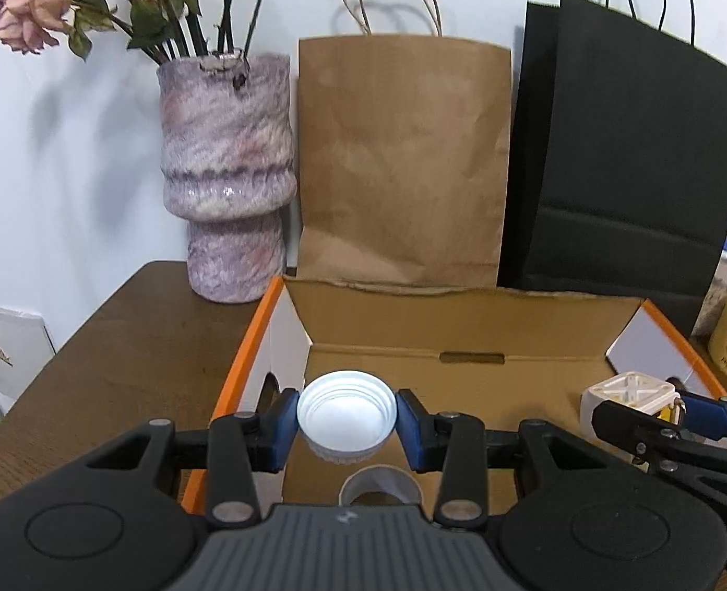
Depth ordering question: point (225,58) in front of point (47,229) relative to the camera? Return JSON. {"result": true}
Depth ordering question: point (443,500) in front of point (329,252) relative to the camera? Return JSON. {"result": true}
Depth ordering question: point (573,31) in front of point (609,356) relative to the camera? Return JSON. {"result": true}
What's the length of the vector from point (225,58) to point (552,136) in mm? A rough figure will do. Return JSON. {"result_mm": 275}
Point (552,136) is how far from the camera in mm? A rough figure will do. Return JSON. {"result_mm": 281}
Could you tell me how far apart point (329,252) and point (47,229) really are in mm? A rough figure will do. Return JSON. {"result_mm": 502}
